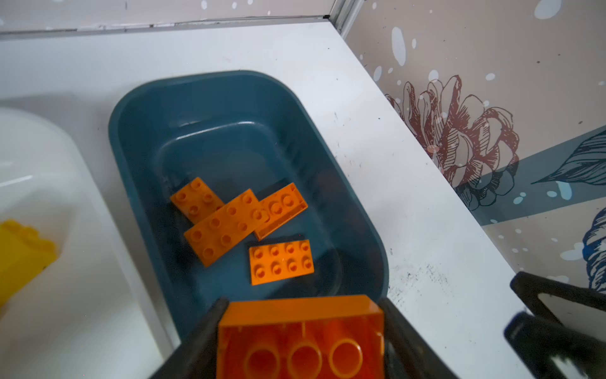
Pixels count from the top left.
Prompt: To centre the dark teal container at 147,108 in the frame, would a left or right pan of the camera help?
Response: left

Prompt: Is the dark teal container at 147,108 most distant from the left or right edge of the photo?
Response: right

